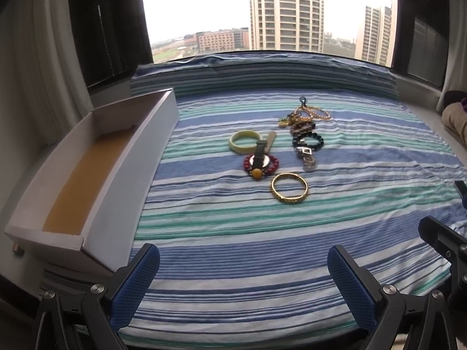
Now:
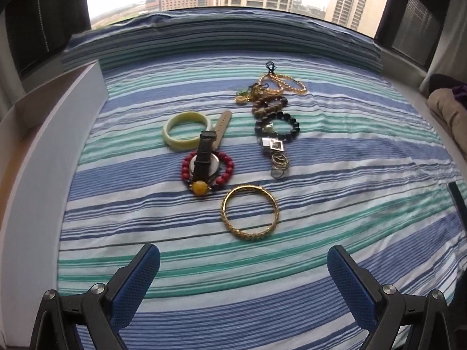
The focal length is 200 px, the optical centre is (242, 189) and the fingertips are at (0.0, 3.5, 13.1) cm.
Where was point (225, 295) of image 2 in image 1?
[271, 234]
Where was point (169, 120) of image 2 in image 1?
[233, 135]
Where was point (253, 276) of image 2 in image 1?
[291, 224]
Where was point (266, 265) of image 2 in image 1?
[299, 218]
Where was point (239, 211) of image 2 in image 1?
[282, 187]
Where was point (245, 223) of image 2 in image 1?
[286, 194]
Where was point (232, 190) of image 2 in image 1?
[277, 175]
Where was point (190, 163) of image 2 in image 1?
[250, 160]
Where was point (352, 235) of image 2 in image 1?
[360, 206]
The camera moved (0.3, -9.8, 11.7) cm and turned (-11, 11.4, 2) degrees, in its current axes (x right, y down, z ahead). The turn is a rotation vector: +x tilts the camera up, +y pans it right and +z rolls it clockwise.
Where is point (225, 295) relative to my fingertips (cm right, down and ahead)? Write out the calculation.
Match in image 1: (271, 234)
Lens distortion: too large to triangulate
Estimated depth ≈ 18.0 cm
Right of the camera ≈ -1.7 cm
Down from the camera ≈ 10.6 cm
From the fingertips = (right, down, depth) − fingertips = (-1.7, 10.6, 18.0) − (0.0, 3.5, 13.1) = (-1.7, 7.1, 4.9) cm
Between the fingers? no
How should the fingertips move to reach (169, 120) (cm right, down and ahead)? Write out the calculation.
Match in image 1: (233, 135)
Lens distortion: too large to triangulate
Estimated depth ≈ 29.4 cm
Right of the camera ≈ -11.6 cm
Down from the camera ≈ -11.2 cm
From the fingertips = (right, down, depth) − fingertips = (-11.6, -11.2, 29.4) − (0.0, 3.5, 13.1) = (-11.6, -14.7, 16.3) cm
Between the fingers? no
